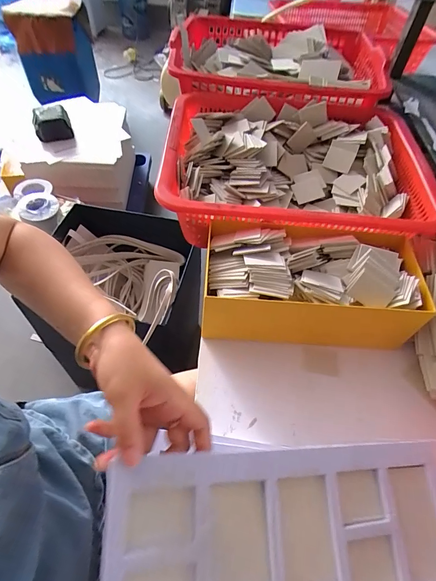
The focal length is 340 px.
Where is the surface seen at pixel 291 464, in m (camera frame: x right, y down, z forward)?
(0.068, 0.162, 0.316)

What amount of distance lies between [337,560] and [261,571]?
6.9 cm

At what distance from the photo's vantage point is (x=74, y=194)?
1.422m

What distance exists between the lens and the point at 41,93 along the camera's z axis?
6.772 ft

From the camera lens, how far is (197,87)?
0.743 meters

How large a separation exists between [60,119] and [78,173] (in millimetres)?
217

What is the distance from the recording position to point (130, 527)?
0.256 metres

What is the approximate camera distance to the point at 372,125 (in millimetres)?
684

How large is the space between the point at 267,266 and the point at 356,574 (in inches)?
13.11

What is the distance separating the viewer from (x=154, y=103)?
2.351 metres

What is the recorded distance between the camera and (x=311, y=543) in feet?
1.022

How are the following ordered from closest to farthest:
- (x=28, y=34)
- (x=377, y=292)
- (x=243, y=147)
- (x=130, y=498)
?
(x=130, y=498) < (x=377, y=292) < (x=243, y=147) < (x=28, y=34)

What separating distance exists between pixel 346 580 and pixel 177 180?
1.825 feet

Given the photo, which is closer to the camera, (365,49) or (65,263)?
(65,263)

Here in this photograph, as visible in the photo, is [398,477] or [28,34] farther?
[28,34]

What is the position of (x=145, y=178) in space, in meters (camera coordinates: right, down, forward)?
(-0.369, -0.567, 1.726)

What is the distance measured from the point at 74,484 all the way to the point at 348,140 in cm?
73.0

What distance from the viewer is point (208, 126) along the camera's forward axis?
680 millimetres

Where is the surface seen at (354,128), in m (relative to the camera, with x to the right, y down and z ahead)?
(0.278, -0.330, 0.693)

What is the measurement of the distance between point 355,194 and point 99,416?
22.91 inches

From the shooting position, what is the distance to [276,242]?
1.655 feet

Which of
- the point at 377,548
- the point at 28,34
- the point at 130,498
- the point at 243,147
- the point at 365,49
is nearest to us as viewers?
the point at 130,498
